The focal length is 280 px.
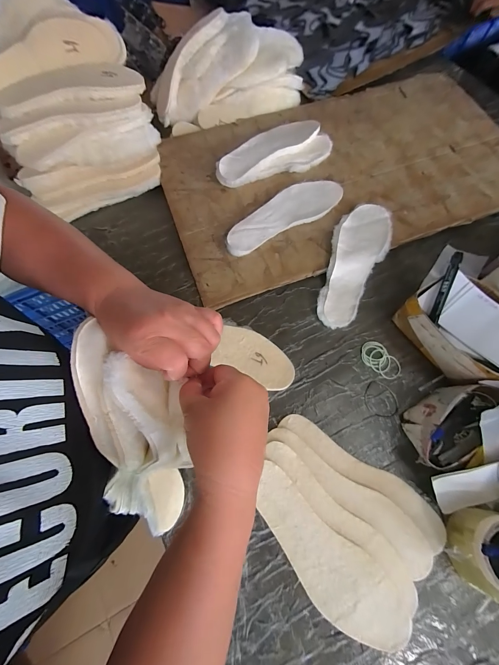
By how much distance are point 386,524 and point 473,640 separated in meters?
0.164

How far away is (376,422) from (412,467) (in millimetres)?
82

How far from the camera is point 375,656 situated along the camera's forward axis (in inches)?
14.17

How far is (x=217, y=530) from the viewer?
0.192 metres

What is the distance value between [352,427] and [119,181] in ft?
2.295

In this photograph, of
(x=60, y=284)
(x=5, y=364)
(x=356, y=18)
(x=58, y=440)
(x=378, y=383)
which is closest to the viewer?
(x=5, y=364)

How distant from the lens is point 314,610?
14.81 inches

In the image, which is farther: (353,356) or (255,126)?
(255,126)

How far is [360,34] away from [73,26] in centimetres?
73.7

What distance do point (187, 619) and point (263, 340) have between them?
0.375 metres

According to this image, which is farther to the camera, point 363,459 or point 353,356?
point 353,356

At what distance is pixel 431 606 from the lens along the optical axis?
37.9 cm

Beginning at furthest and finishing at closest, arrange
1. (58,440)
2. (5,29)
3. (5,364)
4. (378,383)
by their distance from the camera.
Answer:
(5,29), (378,383), (58,440), (5,364)

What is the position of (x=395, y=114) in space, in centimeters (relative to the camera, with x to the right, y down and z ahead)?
(37.6, -55.9, 71.5)

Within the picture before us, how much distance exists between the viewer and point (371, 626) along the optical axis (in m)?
0.360

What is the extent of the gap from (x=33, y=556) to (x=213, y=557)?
0.129m

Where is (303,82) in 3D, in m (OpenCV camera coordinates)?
(0.147, -0.679, 0.755)

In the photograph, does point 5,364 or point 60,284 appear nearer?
point 5,364

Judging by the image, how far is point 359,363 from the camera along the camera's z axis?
0.515 meters

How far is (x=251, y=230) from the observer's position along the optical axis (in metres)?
0.587

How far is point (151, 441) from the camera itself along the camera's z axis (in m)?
0.273

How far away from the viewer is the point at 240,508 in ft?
0.660

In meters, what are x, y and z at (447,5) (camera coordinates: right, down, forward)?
(0.593, -0.982, 0.835)
